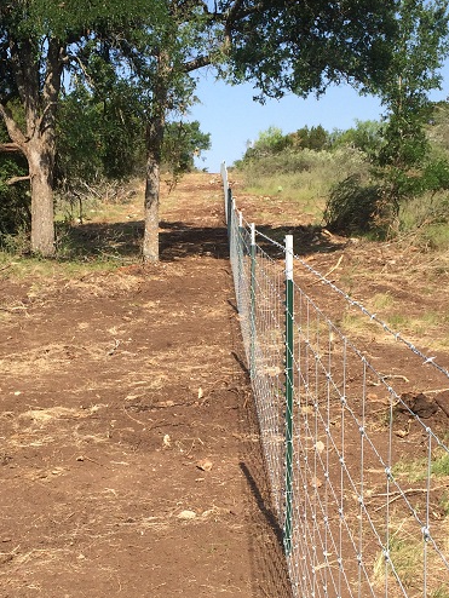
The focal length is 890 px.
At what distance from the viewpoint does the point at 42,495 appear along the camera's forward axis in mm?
5766

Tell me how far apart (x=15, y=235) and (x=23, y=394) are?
942 cm

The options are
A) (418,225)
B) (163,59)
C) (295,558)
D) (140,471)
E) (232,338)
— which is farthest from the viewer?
(418,225)

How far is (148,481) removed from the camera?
19.7 ft

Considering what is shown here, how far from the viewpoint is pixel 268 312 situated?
33.8ft

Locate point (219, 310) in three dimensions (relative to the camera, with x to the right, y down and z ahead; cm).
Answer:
(-7, 16, 1204)

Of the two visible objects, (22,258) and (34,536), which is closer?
(34,536)

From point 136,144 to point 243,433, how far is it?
33.9 feet

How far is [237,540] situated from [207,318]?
6.51m

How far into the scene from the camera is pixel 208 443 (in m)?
6.72

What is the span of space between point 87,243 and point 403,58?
6666mm

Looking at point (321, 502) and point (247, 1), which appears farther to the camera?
point (247, 1)

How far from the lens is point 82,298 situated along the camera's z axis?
42.2 ft

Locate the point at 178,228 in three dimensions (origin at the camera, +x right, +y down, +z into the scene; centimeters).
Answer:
(-114, -173, 2210)

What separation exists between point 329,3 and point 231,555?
1222 cm

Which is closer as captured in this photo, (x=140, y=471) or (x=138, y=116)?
(x=140, y=471)

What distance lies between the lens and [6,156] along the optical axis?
16.2 metres

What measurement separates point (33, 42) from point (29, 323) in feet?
19.7

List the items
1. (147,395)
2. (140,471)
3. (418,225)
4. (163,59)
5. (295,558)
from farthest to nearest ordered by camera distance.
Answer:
(418,225)
(163,59)
(147,395)
(140,471)
(295,558)

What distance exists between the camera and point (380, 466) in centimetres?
610

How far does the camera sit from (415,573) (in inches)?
178

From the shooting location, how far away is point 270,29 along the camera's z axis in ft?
51.1

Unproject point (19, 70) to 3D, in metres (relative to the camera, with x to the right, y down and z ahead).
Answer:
(-3.45, -3.83, 15.26)
